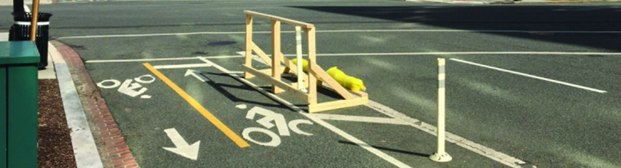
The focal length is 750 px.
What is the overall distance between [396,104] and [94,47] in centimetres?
938

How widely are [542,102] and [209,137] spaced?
5.12 metres

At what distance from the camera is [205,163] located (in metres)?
8.19

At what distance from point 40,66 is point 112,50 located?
11.5ft

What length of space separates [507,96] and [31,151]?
829cm

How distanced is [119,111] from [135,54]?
20.1 feet

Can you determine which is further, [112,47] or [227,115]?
[112,47]

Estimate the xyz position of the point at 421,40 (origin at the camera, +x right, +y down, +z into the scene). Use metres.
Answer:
(2.84, -1.12, 19.14)

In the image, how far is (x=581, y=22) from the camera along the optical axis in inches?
959

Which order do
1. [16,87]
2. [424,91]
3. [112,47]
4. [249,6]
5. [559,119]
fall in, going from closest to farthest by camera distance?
[16,87] < [559,119] < [424,91] < [112,47] < [249,6]

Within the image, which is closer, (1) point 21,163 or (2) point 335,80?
(1) point 21,163

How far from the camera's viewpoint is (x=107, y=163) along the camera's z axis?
8.12m

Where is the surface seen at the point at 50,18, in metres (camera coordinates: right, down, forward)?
(-9.13, -2.29, 26.21)

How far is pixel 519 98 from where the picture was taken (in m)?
11.6

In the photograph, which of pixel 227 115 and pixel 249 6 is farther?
pixel 249 6

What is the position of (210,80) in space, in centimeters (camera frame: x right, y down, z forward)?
(-181, -7, 1346)

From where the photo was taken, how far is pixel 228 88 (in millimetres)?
12668

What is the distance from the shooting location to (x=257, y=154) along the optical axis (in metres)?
8.56

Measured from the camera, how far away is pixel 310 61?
10.9m

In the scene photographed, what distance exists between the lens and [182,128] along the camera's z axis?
9.80 metres

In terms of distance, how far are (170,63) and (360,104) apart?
18.2 ft

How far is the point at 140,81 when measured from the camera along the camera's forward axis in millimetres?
13288

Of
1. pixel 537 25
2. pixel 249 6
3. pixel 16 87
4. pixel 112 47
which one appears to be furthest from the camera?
pixel 249 6
